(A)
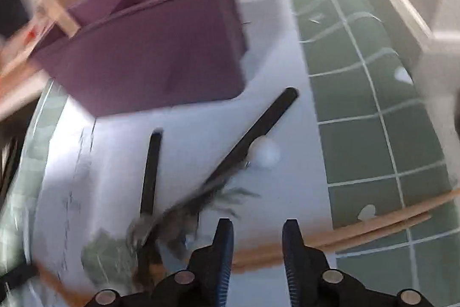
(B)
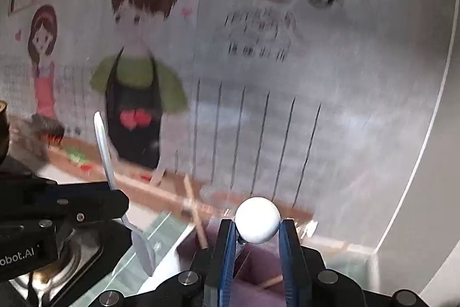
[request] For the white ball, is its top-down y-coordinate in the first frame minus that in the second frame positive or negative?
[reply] Negative
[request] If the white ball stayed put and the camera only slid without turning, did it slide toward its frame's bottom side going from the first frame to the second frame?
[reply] No
